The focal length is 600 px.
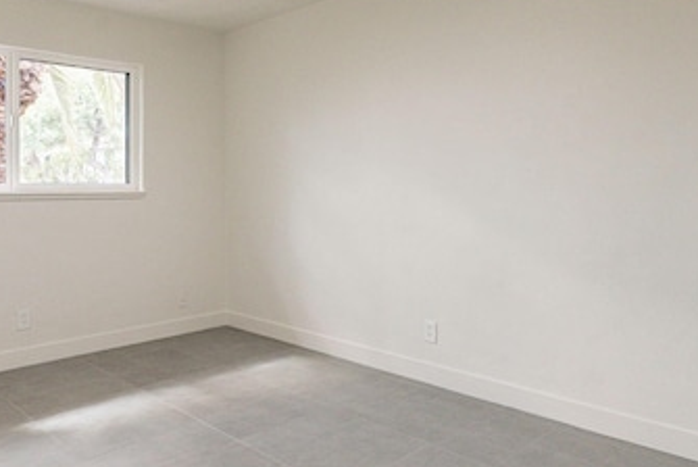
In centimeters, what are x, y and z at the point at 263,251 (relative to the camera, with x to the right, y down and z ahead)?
(-71, 13, 483)

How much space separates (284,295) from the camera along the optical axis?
471 cm

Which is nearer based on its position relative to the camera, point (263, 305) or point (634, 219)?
point (634, 219)

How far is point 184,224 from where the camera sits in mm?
4840

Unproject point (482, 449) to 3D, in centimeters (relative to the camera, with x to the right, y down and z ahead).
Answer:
(59, 97, 296)

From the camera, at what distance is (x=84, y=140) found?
14.0ft

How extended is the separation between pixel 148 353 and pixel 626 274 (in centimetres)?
307

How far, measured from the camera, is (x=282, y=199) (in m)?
4.66

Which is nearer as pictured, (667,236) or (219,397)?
(667,236)

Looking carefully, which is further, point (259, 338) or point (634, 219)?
point (259, 338)

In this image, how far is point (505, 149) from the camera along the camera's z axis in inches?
135

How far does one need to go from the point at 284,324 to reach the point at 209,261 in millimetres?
880

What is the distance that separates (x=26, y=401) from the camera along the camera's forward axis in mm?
3287

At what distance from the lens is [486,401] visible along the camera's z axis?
3.58 metres

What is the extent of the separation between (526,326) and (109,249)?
9.49ft

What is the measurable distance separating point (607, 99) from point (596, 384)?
4.57 feet

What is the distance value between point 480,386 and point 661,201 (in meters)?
1.39

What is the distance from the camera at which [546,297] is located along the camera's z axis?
333cm

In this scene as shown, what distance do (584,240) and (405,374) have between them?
1.40 m

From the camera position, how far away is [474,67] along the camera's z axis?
3.51m

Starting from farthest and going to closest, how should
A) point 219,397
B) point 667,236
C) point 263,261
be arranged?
point 263,261
point 219,397
point 667,236

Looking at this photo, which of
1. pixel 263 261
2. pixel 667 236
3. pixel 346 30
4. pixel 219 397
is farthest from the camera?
pixel 263 261

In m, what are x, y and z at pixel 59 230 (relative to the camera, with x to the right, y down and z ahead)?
(-2.04, -0.02, 4.04)
